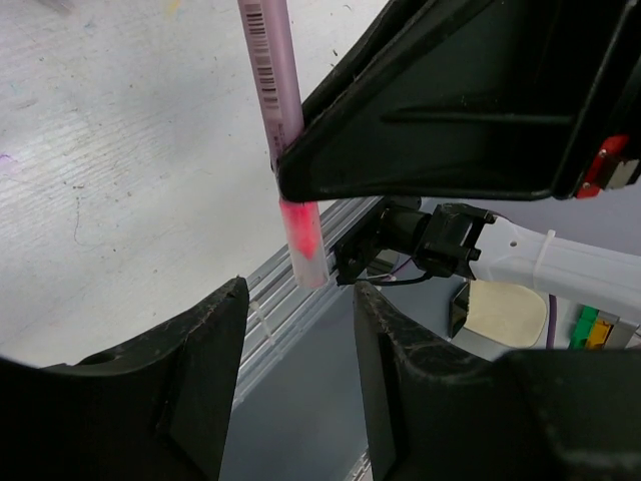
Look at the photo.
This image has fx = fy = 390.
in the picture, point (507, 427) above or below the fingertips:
below
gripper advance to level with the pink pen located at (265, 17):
1.7 cm
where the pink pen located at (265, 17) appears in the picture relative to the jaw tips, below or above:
above
